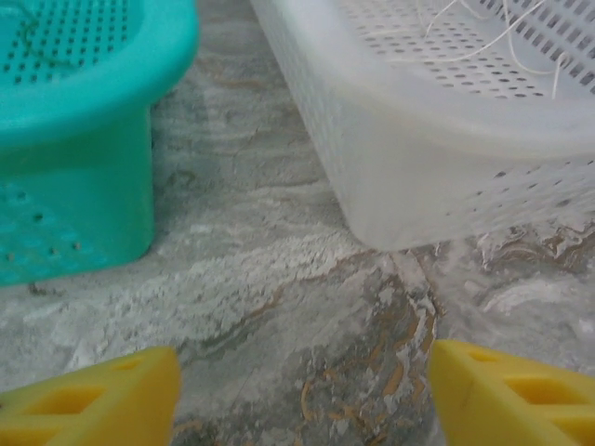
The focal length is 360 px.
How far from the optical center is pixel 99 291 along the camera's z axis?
152 millimetres

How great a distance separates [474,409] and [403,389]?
0.069 meters

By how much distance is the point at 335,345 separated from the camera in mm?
145

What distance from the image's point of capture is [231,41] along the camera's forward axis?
280mm

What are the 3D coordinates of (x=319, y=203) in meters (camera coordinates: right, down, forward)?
(0.011, -0.010, 0.187)

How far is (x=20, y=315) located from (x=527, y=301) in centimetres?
21.5

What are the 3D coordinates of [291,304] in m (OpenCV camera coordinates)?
(-0.003, 0.034, 0.154)

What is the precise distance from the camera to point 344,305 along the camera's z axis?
0.155 m

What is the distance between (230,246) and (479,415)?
0.123 m

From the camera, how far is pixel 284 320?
150mm

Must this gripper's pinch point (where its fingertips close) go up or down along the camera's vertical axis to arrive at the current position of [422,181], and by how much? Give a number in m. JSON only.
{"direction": "up", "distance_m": 0.047}

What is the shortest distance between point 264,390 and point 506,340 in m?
0.101

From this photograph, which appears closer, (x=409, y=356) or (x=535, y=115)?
(x=535, y=115)

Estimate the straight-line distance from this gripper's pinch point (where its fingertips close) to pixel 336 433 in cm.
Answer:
5.2

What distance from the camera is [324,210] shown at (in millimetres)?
185

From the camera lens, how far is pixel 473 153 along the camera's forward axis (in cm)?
6.7

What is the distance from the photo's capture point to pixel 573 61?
256 millimetres

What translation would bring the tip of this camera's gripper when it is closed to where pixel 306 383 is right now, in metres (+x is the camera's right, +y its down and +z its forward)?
(0.002, 0.025, 0.042)

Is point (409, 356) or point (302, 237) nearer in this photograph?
point (409, 356)

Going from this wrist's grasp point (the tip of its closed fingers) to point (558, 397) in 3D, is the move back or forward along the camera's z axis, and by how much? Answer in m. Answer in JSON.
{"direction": "back", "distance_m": 0.025}

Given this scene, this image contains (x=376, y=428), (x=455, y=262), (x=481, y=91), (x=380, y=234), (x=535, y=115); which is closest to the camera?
(x=535, y=115)

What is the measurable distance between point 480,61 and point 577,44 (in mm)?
61

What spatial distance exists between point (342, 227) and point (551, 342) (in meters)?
0.101

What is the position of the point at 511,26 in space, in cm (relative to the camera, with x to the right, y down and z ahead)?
(17.3, -16.0, 29.1)

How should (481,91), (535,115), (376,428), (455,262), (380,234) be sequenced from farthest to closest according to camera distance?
(481,91) → (455,262) → (380,234) → (376,428) → (535,115)

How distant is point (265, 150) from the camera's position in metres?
0.208

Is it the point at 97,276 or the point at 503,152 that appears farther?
the point at 97,276
